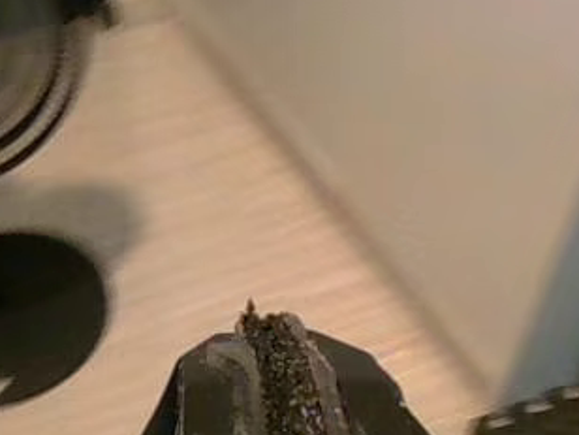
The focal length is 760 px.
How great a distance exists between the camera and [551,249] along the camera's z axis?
0.81 m

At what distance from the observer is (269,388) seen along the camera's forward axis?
79 mm

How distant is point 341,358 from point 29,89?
0.78m

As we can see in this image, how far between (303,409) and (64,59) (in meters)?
0.78

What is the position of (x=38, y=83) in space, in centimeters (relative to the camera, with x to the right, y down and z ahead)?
(-26.8, -14.3, 79.9)

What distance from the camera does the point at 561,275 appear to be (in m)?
0.83

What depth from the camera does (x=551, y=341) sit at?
906mm

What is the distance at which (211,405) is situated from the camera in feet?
0.25

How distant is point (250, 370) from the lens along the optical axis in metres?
0.08

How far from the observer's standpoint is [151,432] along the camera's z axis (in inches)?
2.93

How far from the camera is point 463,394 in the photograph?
0.99 metres

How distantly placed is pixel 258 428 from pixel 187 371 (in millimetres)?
12

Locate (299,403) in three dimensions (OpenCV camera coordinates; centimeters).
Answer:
(0.1, 1.9, 7.7)

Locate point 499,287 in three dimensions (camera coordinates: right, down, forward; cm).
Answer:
(23.5, 8.1, 89.3)

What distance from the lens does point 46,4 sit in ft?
2.56
